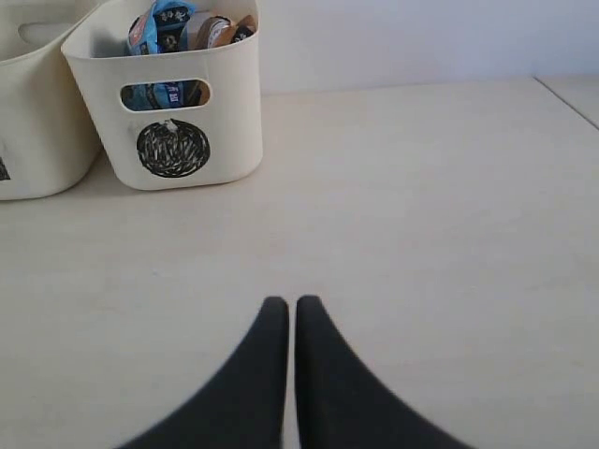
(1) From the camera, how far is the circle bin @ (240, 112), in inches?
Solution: 17.4 inches
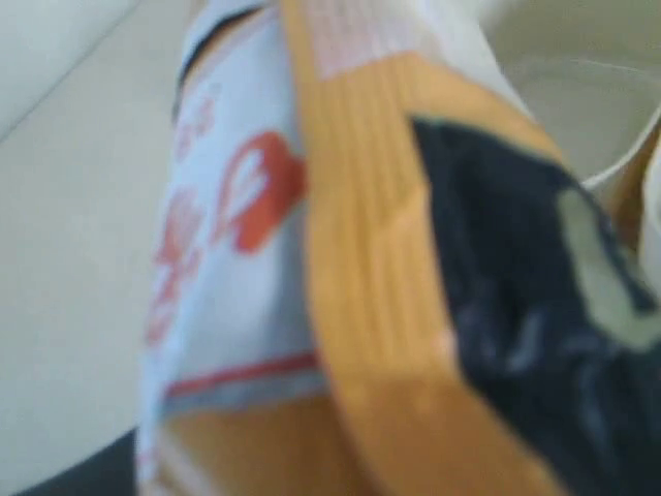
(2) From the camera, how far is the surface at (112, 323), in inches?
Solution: 21.3 inches
